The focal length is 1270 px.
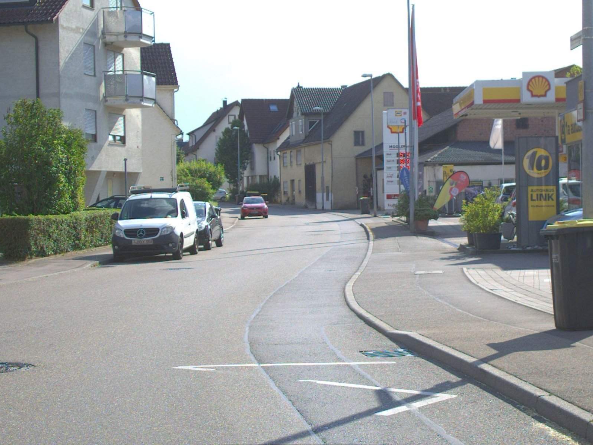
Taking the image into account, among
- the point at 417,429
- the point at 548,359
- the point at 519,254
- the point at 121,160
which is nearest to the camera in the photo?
the point at 417,429

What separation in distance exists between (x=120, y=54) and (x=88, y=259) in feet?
88.2

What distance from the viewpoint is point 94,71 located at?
53.4 m

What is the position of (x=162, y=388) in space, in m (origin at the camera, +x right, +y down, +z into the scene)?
(-1.05, 1.28, 9.89)

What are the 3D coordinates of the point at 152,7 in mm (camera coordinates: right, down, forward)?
(-6732, -9995, 59344)

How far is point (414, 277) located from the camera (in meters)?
21.5

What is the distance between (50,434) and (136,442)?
61cm

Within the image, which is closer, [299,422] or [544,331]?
[299,422]

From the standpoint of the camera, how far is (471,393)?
964 cm

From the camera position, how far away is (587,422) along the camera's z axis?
25.7ft

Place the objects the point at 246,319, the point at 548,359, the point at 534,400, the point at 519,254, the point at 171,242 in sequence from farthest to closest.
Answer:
the point at 171,242
the point at 519,254
the point at 246,319
the point at 548,359
the point at 534,400

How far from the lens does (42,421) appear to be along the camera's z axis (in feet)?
27.8

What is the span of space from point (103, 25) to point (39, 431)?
4764 cm

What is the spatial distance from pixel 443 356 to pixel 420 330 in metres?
1.73

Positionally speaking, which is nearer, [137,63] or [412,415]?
[412,415]

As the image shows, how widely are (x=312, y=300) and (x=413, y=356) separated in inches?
251

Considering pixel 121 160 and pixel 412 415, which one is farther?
pixel 121 160

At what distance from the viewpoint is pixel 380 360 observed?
11485 millimetres

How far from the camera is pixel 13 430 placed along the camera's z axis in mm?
8262

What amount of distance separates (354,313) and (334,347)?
10.8 ft

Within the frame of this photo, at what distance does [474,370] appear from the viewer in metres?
10.5

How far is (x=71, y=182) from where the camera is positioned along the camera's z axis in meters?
36.6

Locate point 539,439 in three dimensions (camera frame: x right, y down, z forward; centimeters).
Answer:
(151, 134, 791)
